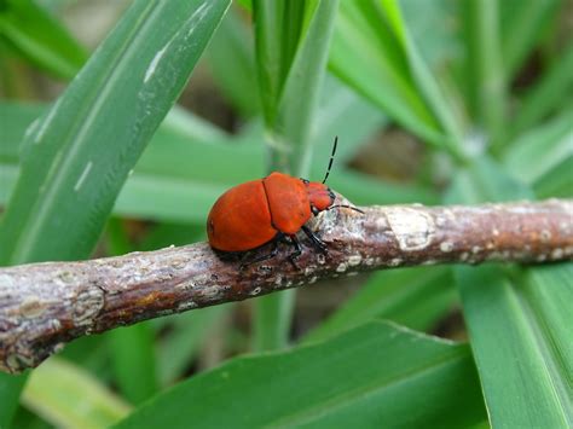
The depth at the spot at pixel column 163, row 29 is 9 centimetres.
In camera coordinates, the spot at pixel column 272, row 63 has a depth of 9 centimetres.
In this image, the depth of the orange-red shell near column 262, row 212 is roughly 9 centimetres.
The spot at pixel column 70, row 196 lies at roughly 9 centimetres from the camera.
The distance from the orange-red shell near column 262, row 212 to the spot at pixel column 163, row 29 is 2 centimetres.
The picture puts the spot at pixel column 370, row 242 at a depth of 9 centimetres.
